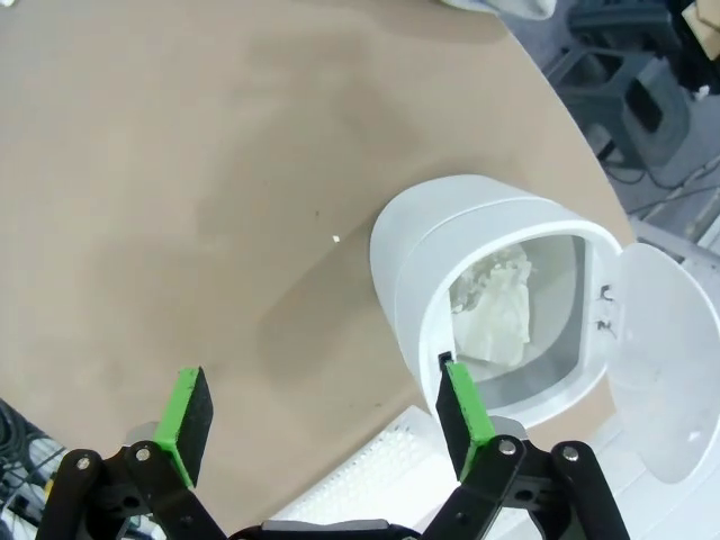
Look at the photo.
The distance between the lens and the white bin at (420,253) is 211 millimetres.
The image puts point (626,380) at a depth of 193 millimetres.
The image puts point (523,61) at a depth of 270 millimetres.
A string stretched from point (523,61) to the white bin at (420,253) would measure 193 millimetres.
